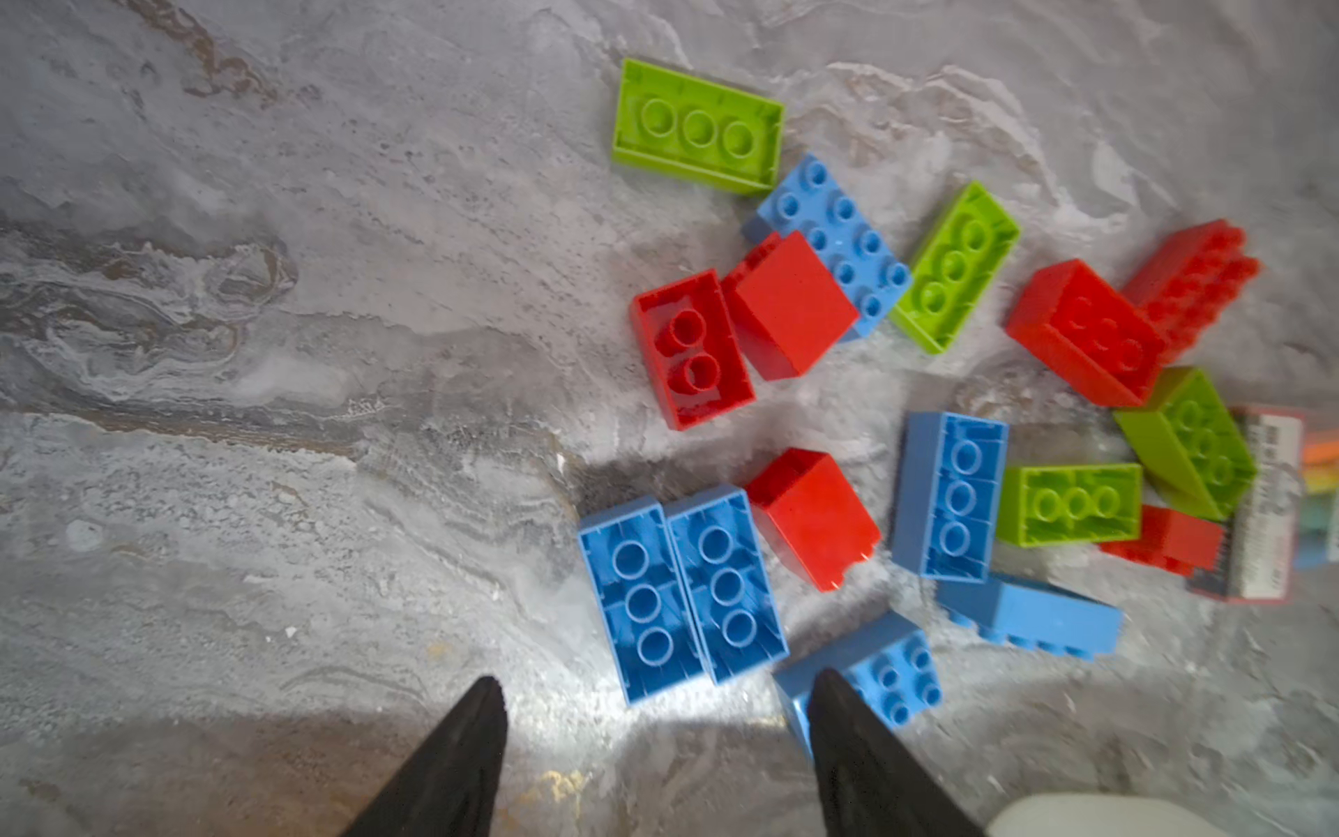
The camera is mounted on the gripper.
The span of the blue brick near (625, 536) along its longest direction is 7cm.
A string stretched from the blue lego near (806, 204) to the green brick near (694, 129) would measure 5cm.
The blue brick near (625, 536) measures 3cm across.
